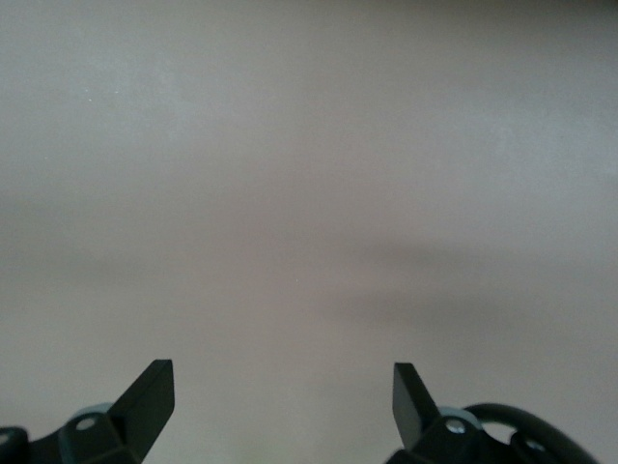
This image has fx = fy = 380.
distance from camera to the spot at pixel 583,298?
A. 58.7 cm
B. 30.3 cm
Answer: A
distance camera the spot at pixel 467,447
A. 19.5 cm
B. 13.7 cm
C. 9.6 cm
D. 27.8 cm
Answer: C
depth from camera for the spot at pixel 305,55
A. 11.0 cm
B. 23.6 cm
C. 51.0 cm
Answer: C
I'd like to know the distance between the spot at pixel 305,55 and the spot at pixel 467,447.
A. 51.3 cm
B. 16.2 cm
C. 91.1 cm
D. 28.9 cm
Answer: A
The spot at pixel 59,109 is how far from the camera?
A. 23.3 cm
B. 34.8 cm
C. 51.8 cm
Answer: C
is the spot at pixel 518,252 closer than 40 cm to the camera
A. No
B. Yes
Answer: A
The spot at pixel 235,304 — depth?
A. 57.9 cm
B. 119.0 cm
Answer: A
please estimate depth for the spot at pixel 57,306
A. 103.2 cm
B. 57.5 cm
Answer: B
